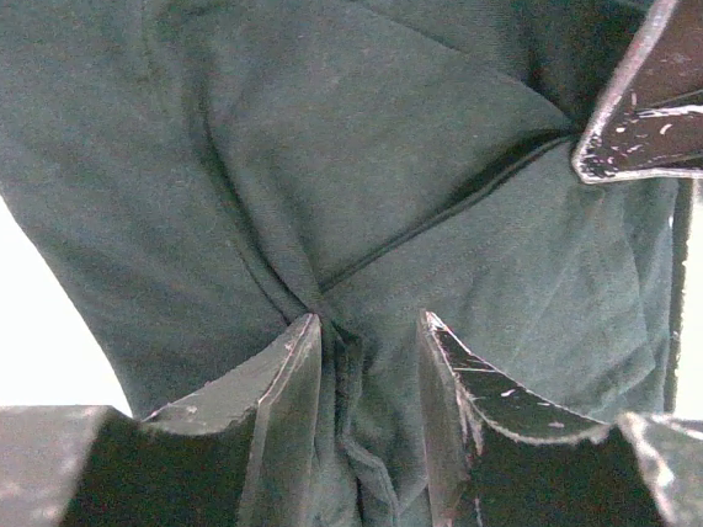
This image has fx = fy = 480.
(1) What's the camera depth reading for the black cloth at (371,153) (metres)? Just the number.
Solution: 0.165
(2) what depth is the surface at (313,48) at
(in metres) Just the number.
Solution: 0.148
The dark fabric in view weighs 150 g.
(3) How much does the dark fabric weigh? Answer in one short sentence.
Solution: The dark fabric weighs 150 g.
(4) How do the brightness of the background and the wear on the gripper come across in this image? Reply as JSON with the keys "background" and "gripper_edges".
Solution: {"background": "very bright, washed out", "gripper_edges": "scuffed and shiny"}
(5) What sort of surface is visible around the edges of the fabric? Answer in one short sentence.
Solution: It is a plain, bright white surface.
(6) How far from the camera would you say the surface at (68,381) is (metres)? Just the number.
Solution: 0.152
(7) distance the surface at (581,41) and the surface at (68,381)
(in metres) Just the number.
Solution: 0.211
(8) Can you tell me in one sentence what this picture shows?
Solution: A close-up view from a gripper with dark, worn fingers shows a wrinkled, dark greenish-grey piece of fabric with folds and a seam, lying on a white surface.
